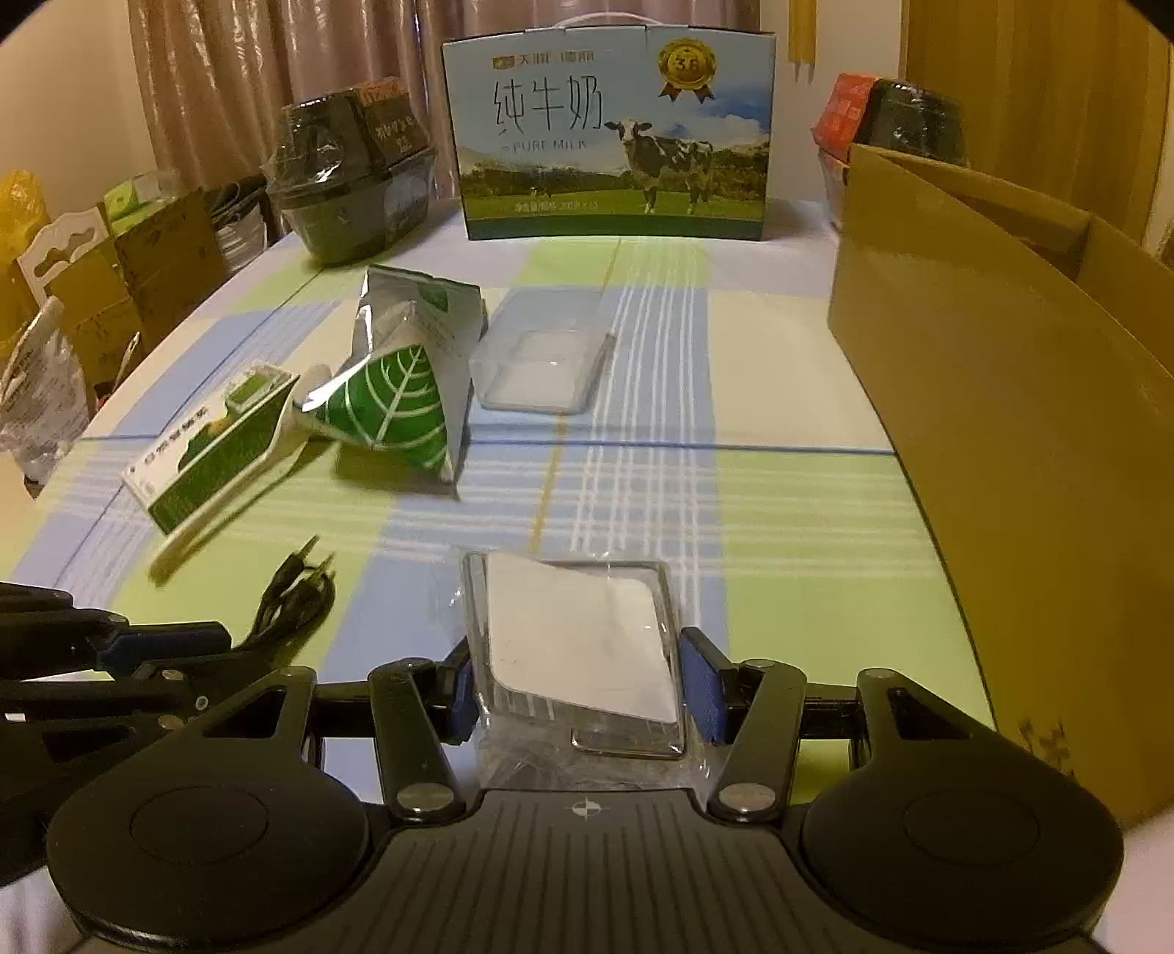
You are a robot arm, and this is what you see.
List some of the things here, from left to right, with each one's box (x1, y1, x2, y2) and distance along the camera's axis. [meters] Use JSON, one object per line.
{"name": "brown cardboard box", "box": [114, 191, 227, 350], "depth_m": 0.858}
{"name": "green white small box", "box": [122, 363, 296, 534], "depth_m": 0.237}
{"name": "white plastic spoon", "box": [149, 364, 331, 577], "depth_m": 0.257}
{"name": "black cable", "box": [238, 536, 335, 658], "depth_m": 0.199}
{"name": "black plastic food container", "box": [266, 79, 434, 265], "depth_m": 0.381}
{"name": "green silver snack bag", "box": [299, 266, 486, 482], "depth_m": 0.246}
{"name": "clear plastic case", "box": [459, 552, 705, 790], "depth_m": 0.108}
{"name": "clear plastic case", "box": [470, 312, 612, 413], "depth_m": 0.309}
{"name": "black plastic food container", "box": [854, 79, 966, 165], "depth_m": 0.300}

